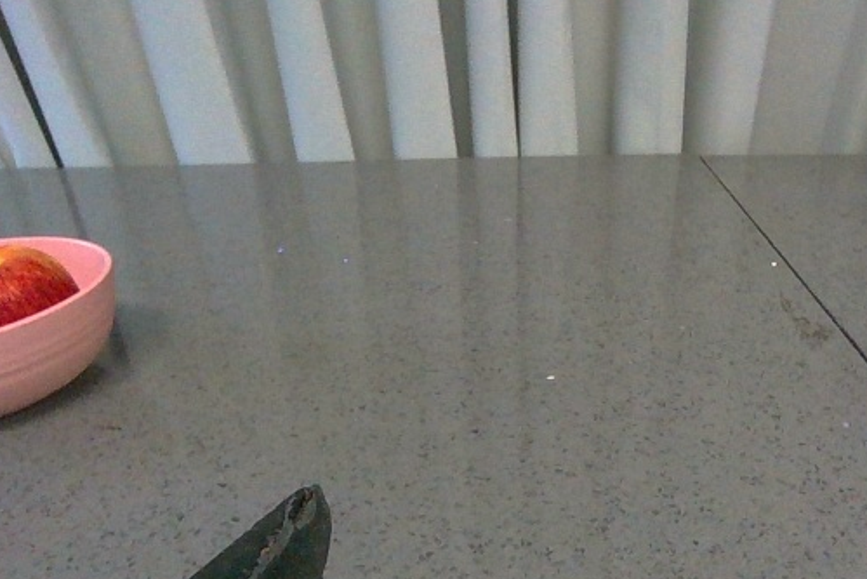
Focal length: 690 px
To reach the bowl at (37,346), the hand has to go left.
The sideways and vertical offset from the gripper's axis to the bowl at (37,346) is 223 mm left and 79 mm down.
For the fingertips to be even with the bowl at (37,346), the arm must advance 180 mm.
